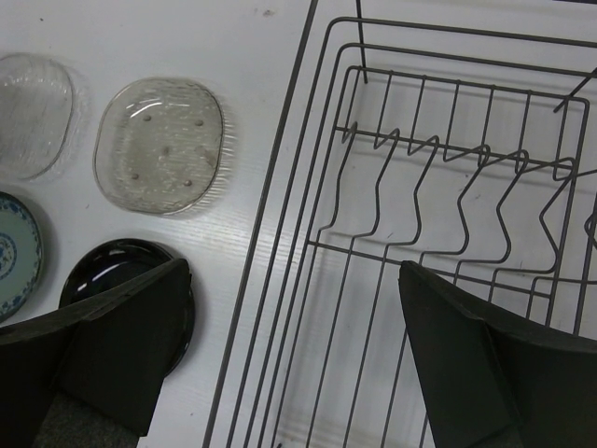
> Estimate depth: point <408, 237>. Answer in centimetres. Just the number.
33.6
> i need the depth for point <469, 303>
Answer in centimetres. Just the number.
9.6
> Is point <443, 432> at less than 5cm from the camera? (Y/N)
N.
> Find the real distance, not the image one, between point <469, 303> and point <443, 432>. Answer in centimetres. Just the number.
3.8
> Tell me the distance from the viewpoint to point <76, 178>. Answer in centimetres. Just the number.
40.5
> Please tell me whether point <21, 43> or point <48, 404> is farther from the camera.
point <21, 43>
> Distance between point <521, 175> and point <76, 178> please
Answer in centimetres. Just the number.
45.6
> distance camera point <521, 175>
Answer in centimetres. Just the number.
32.5
